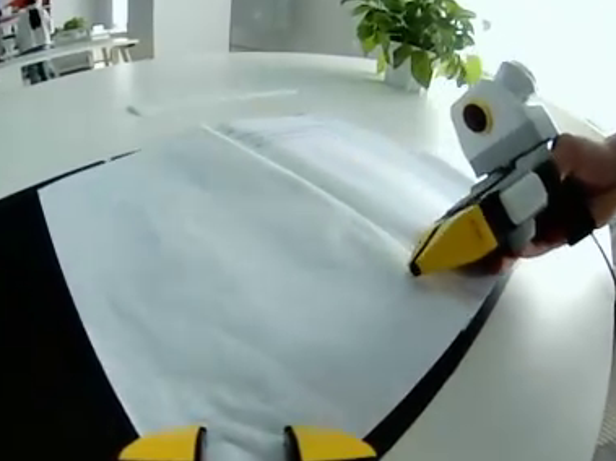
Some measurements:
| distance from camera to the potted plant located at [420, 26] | 28 in |
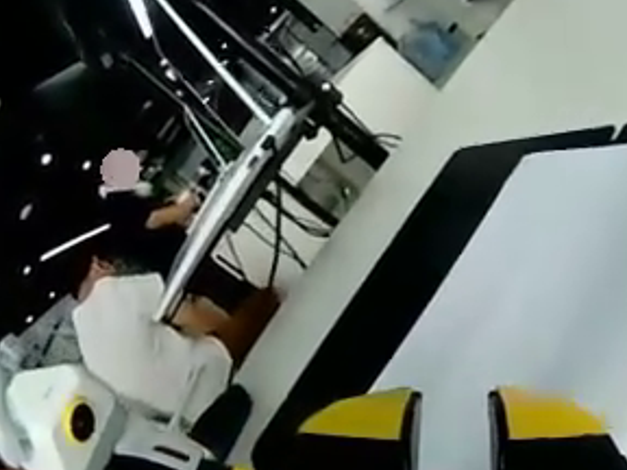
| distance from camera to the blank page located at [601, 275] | 6 in |
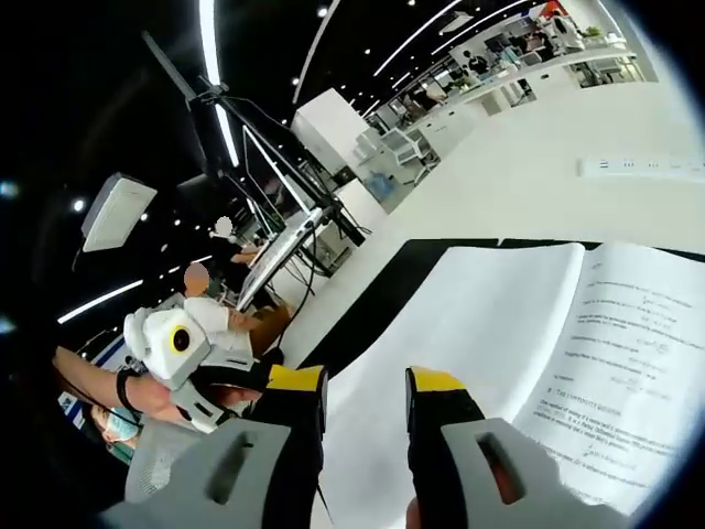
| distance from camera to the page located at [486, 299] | 8 in |
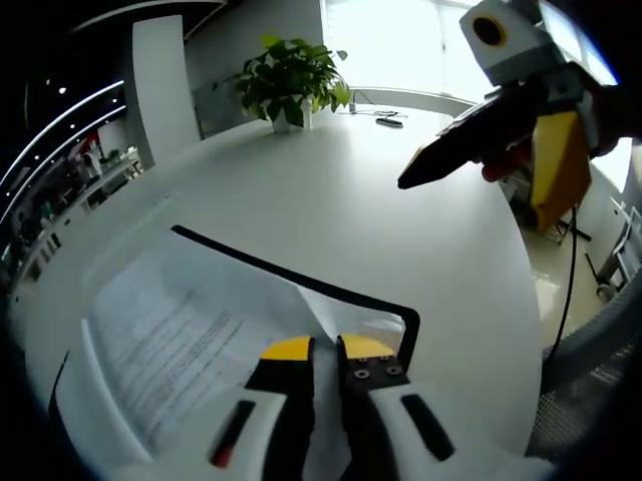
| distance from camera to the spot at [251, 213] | 10 in |
